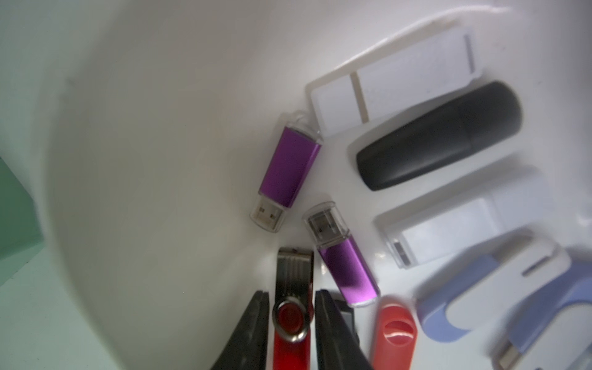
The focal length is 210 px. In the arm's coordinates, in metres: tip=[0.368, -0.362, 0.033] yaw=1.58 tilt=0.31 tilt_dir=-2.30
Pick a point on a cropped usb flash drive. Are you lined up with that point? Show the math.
Cropped usb flash drive: pixel (292, 316)
Where the gripper would land: (294, 299)
Gap right in the image ≈ 0.002 m
Gap up in the image ≈ 0.000 m
Image right, in the arm's axes = (cos(yaw), sin(yaw)) = (cos(1.58), sin(1.58)) = (-0.009, 1.000)
Image up, in the arm's axes = (-sin(yaw), cos(yaw)) = (-1.000, -0.009)
Move = gap right × image right + gap up × image up = 0.002 × (-0.009, 1.000) + 0.000 × (-1.000, -0.009) = (0.000, 0.002) m
New position = tip + move = (0.368, -0.362) + (0.000, 0.002) = (0.368, -0.360) m
Length of the move = √(0.000² + 0.002²) = 0.002 m
Lined up (within 0.02 m)? 0.002 < 0.02, so yes
